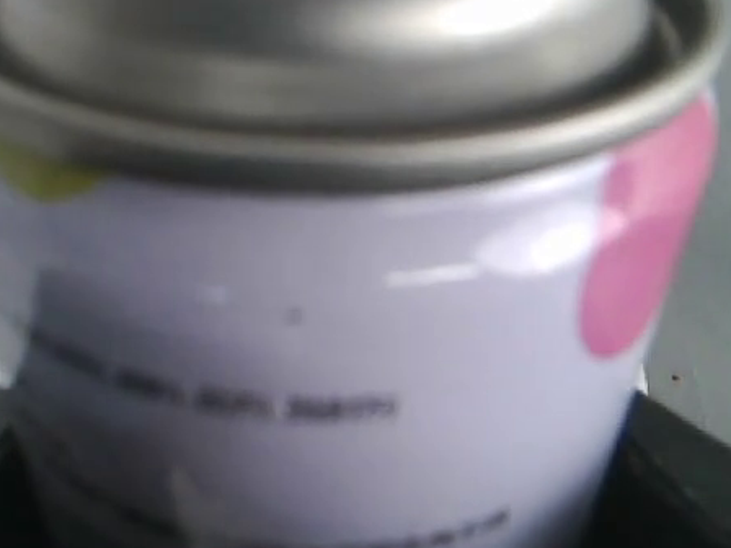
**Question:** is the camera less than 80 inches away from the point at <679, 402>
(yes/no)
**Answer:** Yes.

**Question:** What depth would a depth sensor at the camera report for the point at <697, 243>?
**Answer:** Roughly 29.2 inches.

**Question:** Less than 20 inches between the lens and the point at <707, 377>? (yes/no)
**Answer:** No.

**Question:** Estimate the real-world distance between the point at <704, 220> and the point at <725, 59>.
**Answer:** Roughly 5.6 inches.

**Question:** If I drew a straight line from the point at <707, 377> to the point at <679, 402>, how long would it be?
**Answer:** Roughly 1.6 inches.

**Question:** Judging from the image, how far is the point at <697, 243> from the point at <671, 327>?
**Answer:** Roughly 3.6 inches.

